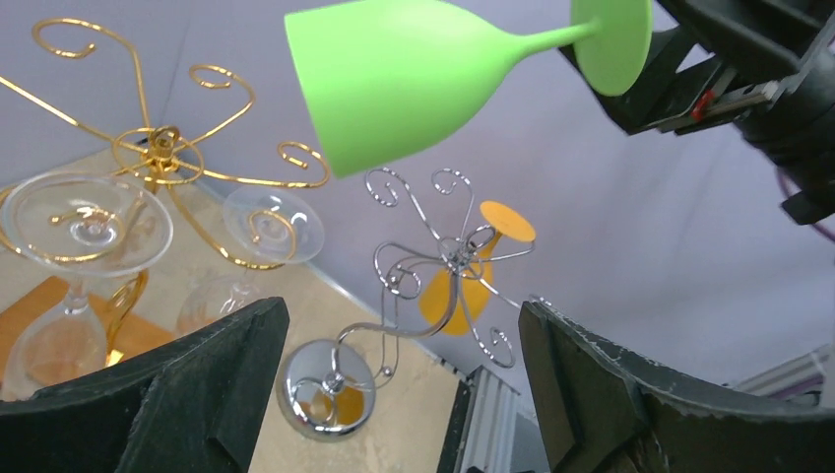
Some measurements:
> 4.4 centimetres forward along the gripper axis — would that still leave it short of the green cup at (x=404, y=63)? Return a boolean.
true
